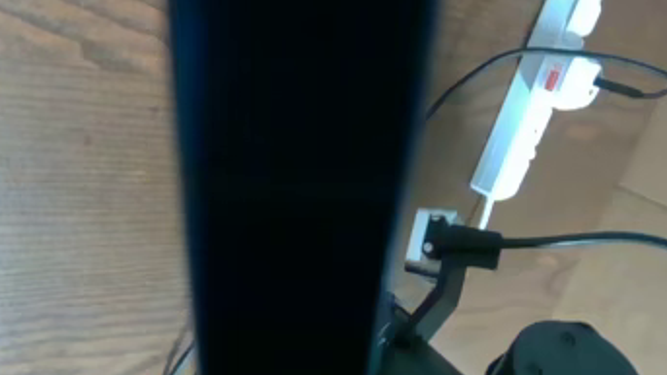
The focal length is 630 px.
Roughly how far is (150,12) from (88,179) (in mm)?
89

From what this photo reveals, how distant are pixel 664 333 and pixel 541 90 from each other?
545 millimetres

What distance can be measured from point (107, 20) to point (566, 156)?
2.007 feet

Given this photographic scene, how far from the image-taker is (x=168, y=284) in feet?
1.254

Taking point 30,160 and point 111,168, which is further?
point 111,168

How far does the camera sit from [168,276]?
1.245 feet

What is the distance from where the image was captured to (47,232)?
30.4 centimetres

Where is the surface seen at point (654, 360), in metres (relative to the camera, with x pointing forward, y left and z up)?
(0.931, -0.443, -0.240)

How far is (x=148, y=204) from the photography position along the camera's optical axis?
0.344 metres

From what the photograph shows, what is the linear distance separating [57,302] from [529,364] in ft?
0.774

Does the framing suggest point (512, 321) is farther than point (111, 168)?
Yes

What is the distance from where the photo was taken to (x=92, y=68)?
283 millimetres

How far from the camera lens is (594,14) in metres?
0.564

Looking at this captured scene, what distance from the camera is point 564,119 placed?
0.707 metres

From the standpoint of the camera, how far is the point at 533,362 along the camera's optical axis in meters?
0.278

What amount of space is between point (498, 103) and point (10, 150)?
431 mm

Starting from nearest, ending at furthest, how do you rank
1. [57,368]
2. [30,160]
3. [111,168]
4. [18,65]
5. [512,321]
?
[18,65], [30,160], [111,168], [57,368], [512,321]

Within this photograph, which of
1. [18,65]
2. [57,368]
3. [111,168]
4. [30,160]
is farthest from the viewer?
[57,368]

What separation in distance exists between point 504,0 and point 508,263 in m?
0.366

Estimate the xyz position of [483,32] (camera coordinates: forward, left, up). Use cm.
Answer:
(51.1, -11.8, 12.4)

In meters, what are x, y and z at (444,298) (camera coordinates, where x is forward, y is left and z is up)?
(0.374, -0.062, -0.063)

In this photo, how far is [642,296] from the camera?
0.940 meters

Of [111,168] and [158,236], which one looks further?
[158,236]
